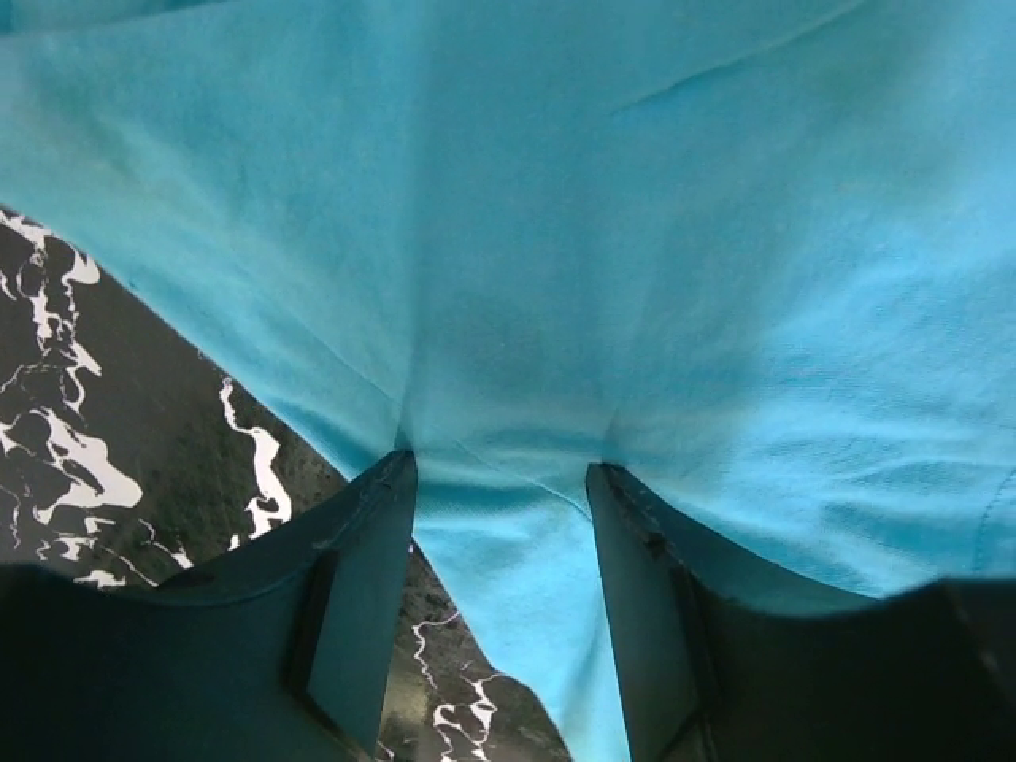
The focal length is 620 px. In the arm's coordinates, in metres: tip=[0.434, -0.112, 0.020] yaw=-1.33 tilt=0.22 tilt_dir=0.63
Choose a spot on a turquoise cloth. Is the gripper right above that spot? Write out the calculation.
Turquoise cloth: at (692, 242)
Where the gripper would land: (502, 467)
Error right in the image ≈ 0.035 m
Error up in the image ≈ 0.059 m
Image right, in the arm's axes = (cos(yaw), sin(yaw)) = (cos(-1.33), sin(-1.33)) = (0.238, -0.971)
Image up, in the arm's axes = (-sin(yaw), cos(yaw)) = (0.971, 0.238)
Move = error right × image right + error up × image up = 0.035 × (0.238, -0.971) + 0.059 × (0.971, 0.238) = (0.066, -0.020) m
New position = tip + move = (0.434, -0.112) + (0.066, -0.020) = (0.500, -0.132) m
Distance to move = √(0.066² + (-0.020)²) = 0.069 m
Lined up (within 0.02 m)? 0.069 ≥ 0.02, so no
